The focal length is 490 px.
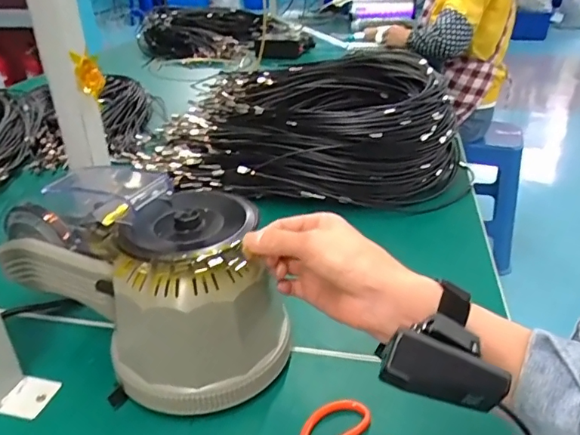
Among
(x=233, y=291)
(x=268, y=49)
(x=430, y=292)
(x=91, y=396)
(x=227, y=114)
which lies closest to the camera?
(x=430, y=292)

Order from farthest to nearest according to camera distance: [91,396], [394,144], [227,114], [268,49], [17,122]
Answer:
[268,49] → [17,122] → [227,114] → [394,144] → [91,396]

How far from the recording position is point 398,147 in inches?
27.78

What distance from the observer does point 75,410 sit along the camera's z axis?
0.419m

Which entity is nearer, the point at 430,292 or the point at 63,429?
the point at 430,292

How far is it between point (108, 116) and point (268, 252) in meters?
0.764

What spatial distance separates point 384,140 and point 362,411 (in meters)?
0.402

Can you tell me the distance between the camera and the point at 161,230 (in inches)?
15.76

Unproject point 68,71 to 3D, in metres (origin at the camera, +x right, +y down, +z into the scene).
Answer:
(-0.213, -0.140, 0.473)

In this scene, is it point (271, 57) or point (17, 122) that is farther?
point (271, 57)

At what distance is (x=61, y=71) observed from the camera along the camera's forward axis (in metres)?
0.473

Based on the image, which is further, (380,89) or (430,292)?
(380,89)

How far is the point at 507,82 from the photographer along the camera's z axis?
5.340 feet

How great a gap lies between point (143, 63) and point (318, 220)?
5.098 ft

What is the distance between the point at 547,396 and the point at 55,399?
1.271 ft

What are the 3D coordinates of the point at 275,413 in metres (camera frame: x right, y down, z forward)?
(-0.013, 0.168, 0.421)

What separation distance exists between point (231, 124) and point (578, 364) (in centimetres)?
64.4

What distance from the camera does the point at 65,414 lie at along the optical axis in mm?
415

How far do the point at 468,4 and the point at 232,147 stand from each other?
95.6 centimetres

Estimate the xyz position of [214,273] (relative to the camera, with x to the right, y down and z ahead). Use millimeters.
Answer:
(-59, 43, 379)

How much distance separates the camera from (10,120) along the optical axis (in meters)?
1.008

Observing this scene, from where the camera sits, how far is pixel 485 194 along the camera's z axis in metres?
2.129

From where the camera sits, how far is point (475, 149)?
1.712 metres
